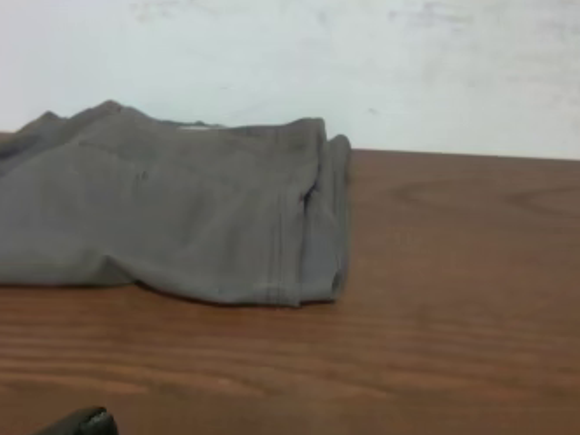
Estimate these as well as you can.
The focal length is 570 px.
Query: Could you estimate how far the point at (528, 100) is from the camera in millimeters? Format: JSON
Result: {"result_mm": 557}
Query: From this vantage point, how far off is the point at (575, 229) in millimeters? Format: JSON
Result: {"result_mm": 464}
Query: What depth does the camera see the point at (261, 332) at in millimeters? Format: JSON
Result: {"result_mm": 364}
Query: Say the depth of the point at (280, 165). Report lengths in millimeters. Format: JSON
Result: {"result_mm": 496}
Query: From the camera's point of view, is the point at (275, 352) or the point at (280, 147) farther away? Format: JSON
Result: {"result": "point at (280, 147)"}
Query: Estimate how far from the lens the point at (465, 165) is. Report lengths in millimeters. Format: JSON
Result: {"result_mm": 576}
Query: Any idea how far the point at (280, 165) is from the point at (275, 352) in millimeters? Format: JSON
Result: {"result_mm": 193}
